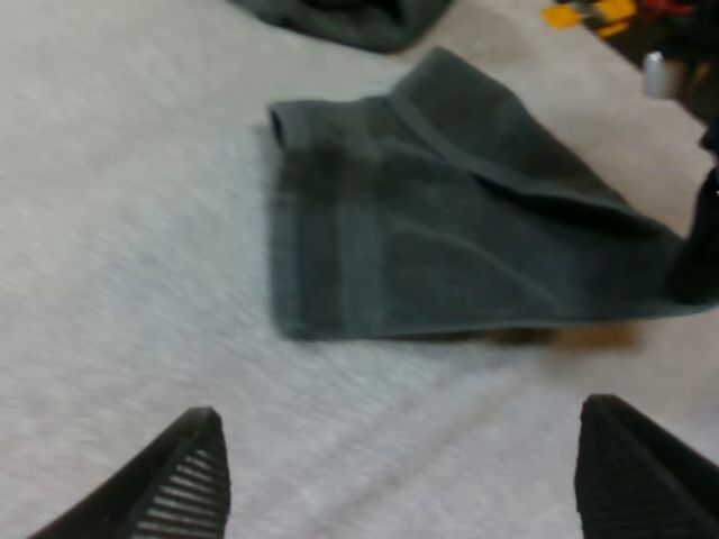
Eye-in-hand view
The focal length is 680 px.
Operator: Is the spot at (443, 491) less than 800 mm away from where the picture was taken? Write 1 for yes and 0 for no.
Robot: 1
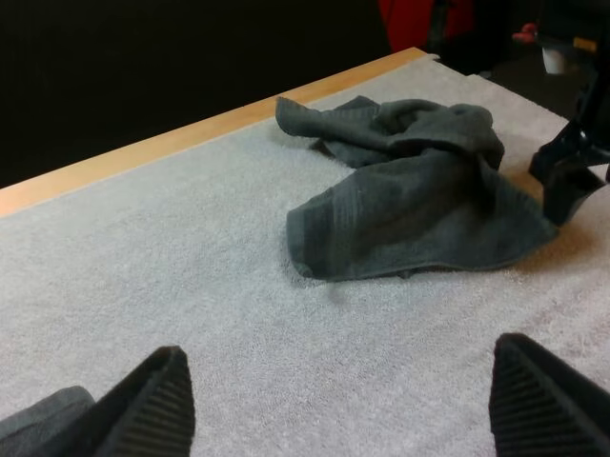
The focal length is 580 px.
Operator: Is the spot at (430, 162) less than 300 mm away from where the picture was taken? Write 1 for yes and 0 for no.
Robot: 0
